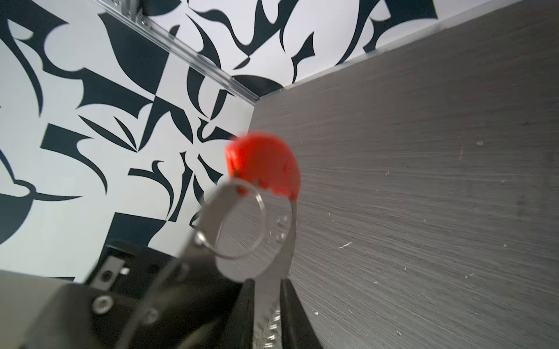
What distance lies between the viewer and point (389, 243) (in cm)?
27.1

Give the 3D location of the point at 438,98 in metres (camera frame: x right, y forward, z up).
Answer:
(0.241, 0.273, 0.103)

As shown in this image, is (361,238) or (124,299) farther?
(361,238)

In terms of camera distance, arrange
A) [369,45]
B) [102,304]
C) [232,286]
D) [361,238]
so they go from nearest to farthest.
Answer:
[102,304] < [232,286] < [361,238] < [369,45]

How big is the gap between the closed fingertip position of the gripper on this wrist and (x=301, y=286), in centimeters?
30.7

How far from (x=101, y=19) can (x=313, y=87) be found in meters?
0.554

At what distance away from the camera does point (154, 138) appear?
0.580 m

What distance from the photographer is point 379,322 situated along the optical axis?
0.256 metres

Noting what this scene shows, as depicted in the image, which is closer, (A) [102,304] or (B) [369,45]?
(A) [102,304]

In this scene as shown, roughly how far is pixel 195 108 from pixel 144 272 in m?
0.607

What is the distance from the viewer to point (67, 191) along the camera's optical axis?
0.477 m

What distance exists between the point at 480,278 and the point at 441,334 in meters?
0.070

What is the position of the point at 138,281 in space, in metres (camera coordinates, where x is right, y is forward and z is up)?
(-0.076, 0.116, -0.058)

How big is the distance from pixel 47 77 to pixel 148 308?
2.051ft

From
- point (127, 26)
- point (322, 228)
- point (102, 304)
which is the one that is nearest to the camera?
point (102, 304)

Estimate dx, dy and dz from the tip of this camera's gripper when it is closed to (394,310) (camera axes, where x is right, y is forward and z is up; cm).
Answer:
(16.3, 15.3, -10.8)

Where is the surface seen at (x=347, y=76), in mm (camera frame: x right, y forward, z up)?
(169, 407, 198)

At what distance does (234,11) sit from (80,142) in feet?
1.548

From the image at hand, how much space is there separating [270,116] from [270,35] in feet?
0.650

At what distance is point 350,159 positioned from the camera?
0.352m

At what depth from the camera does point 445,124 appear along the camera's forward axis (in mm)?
258

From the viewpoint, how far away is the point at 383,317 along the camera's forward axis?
25.4cm

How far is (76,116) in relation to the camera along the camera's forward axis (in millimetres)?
477

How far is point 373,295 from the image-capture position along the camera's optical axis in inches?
10.56

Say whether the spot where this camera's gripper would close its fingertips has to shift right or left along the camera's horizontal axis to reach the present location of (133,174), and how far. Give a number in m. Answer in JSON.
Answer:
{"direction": "left", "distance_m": 0.378}

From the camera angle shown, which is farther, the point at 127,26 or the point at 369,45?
the point at 127,26

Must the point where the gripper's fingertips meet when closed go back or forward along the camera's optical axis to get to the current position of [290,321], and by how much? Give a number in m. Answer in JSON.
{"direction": "back", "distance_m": 0.028}
